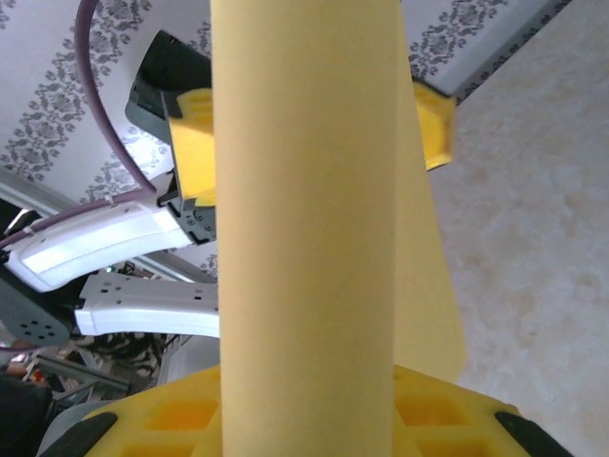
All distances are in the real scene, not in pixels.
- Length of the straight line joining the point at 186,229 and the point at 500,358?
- approx 32.3 cm
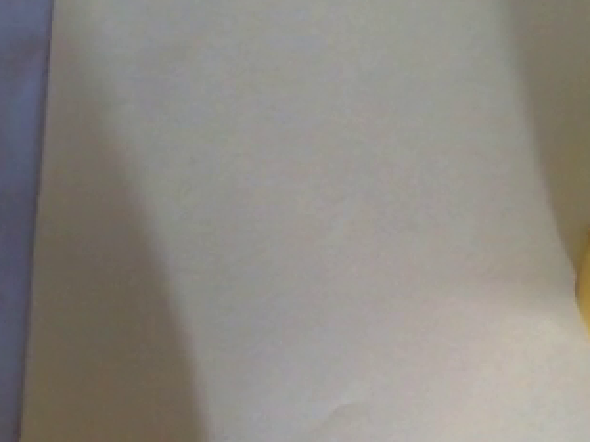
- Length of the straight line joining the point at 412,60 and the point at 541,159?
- approx 2.8 cm
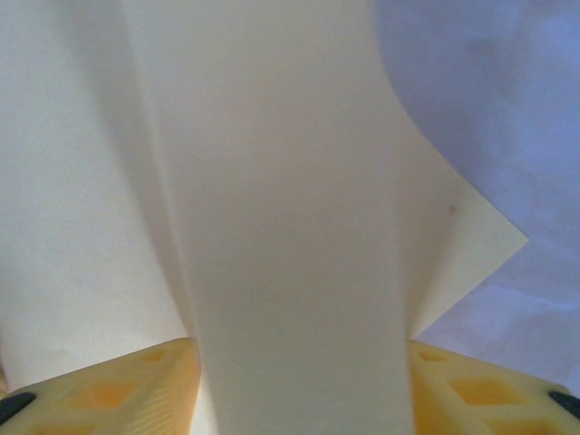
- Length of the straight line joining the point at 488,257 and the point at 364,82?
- approx 5.0 cm
